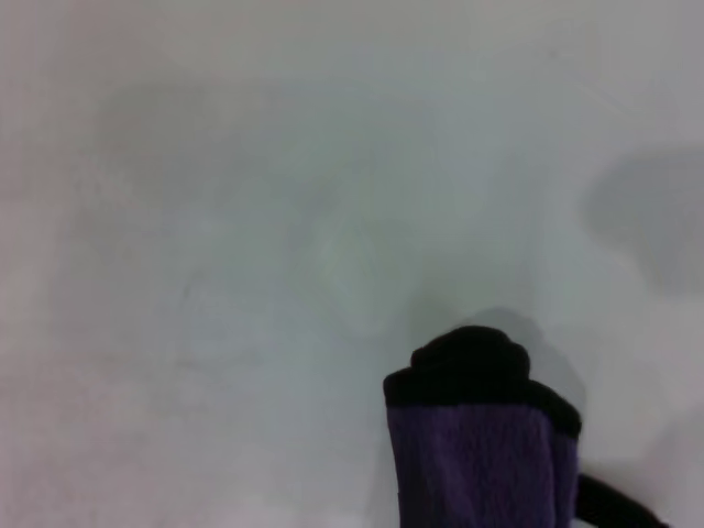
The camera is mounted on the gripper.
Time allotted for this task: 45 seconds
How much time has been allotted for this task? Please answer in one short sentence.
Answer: The time allotted for this task is 45 seconds.
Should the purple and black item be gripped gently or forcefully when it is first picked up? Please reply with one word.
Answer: Gently
Give the depth of the bare tabletop at pixel (x=275, y=219) relative to the camera.
Answer: 26.0 cm
Find the real distance, not the image one, between the bare tabletop at pixel (x=275, y=219) and the spot at (x=119, y=179).
Answer: 6.8 cm
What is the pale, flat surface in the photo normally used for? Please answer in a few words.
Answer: Supporting objects placed on it
What's the camera depth reading for the spot at (x=301, y=131)?
Answer: 26.2 cm
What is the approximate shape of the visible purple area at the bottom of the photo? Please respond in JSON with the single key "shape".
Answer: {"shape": "rectangular"}
